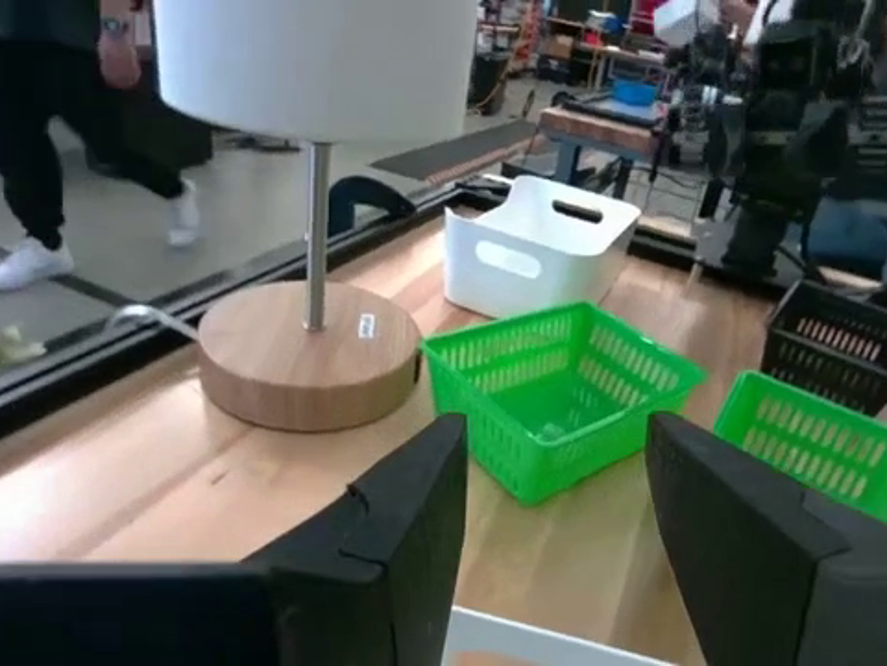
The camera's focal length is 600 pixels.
Which side of the image would the black basket at 862,361 move toward on its way to the white basket at 533,259, the left or the right?
Answer: Left.
The green basket at 553,378 doesn't move. Which way, right or left, does the black basket at 862,361 need to travel in the image to reach it?
Answer: Left.
Is 50 cm of forward travel too little to carry the fingertips to the point where they line up with the green basket at 553,378?
Answer: No.
Picture-wise, is the white basket at 533,259 up or down from the green basket at 553,378?
Answer: Up.
